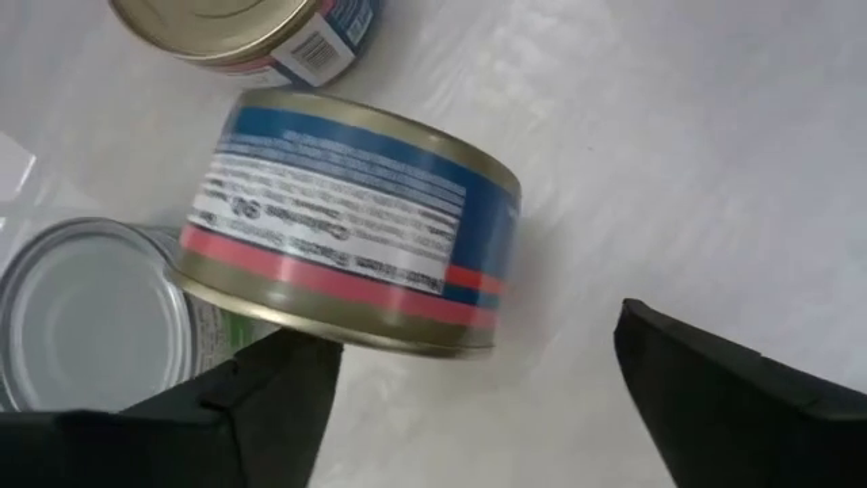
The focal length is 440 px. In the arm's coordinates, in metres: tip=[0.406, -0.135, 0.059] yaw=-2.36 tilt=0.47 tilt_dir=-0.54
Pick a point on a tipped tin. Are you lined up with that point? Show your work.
Tipped tin: at (355, 224)
Spot straight below the gripper: (477, 324)
Offset right in the image: about -0.021 m
Offset up in the image: about 0.020 m
Image right, in the arm's axes = (cos(yaw), sin(yaw)) = (cos(-2.36), sin(-2.36)) = (-0.710, -0.704)
Image up, in the arm's axes = (-sin(yaw), cos(yaw)) = (0.704, -0.710)
Move = offset right * image right + offset up * image up = -0.021 * (-0.710, -0.704) + 0.020 * (0.704, -0.710) = (0.029, 0.001) m
Target = tip + move = (0.406, -0.135) + (0.029, 0.001) = (0.435, -0.134) m
Distance to move = sqrt(0.029^2 + 0.001^2) = 0.029 m
Lined up (within 0.02 m)? 0.029 >= 0.02, so no
